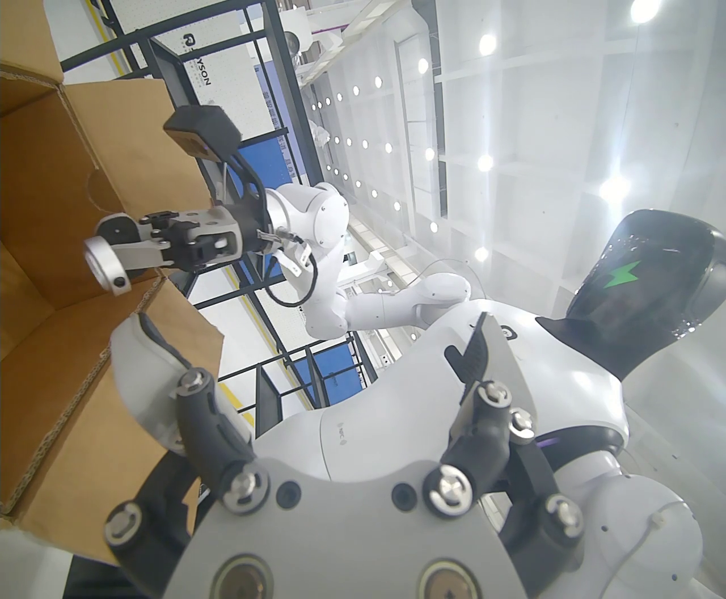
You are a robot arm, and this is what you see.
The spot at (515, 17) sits 2806 millimetres from the camera.
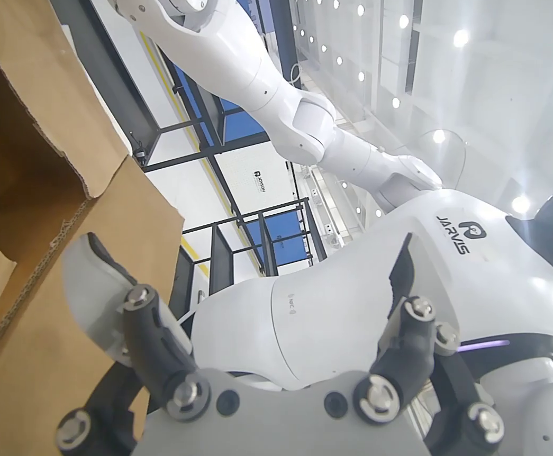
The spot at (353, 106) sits 6096 millimetres from the camera.
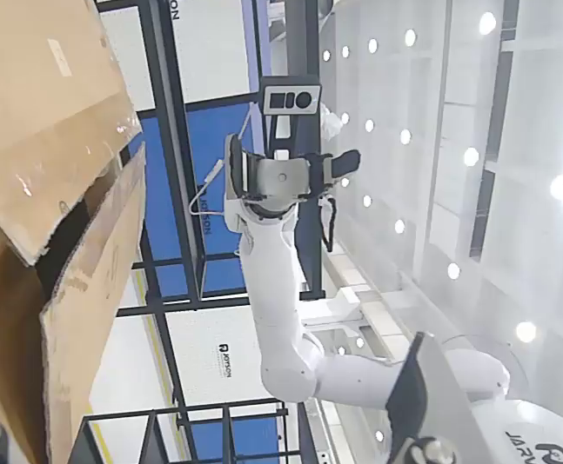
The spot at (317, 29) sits 958 millimetres from the camera.
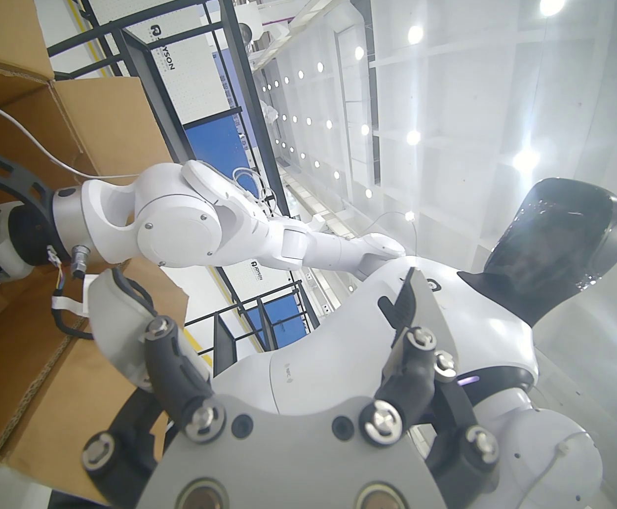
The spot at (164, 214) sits 201 millimetres from the camera.
